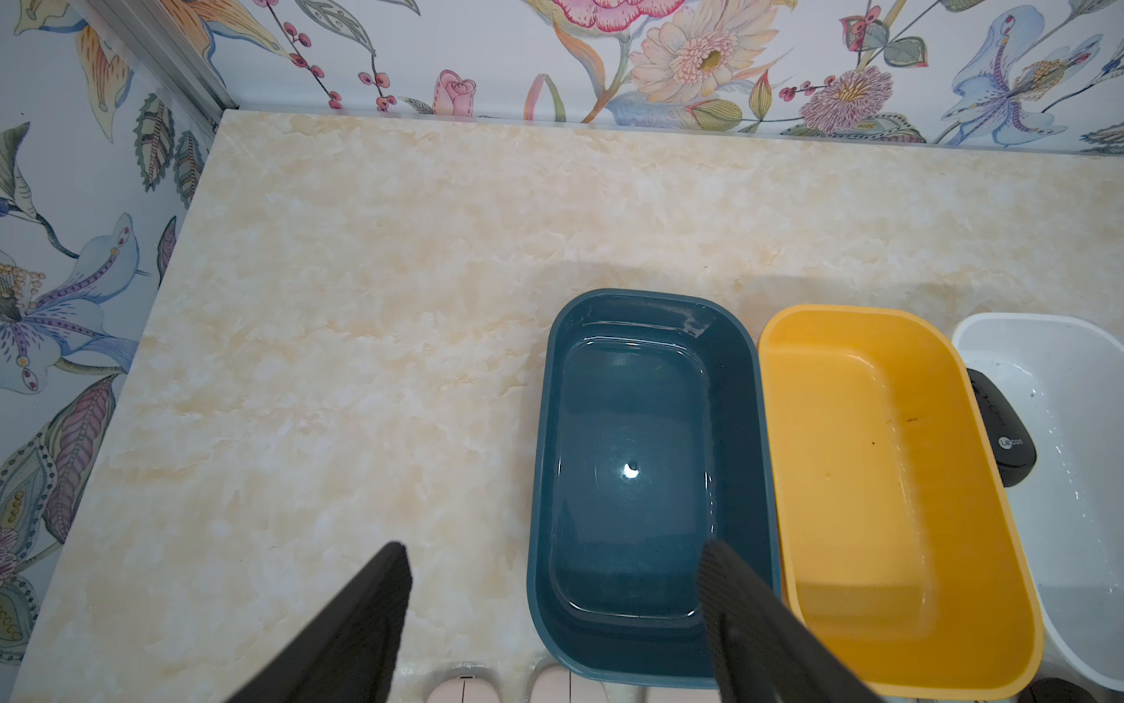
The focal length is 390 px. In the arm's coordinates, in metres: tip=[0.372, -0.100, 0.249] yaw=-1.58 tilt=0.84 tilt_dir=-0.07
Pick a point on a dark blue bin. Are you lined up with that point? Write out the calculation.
Dark blue bin: pixel (653, 472)
Where the gripper would land if it went straight down: (541, 529)
Error right in the picture ≈ 0.096 m
Error up in the picture ≈ 0.039 m
Picture right, in the arm's axes = (cos(yaw), sin(yaw)) = (cos(-1.58), sin(-1.58)) = (-0.009, -1.000)
Picture up, in the arm's axes = (-sin(yaw), cos(yaw)) = (1.000, -0.009)
Move = error right × picture right + error up × picture up = 0.096 × (-0.009, -1.000) + 0.039 × (1.000, -0.009) = (0.038, -0.096) m
New position = tip + move = (0.372, -0.100) + (0.038, -0.096) = (0.410, -0.196) m
Length of the move = √(0.038² + (-0.096)²) = 0.103 m
Lined up (within 0.02 m)? 0.103 ≥ 0.02, so no
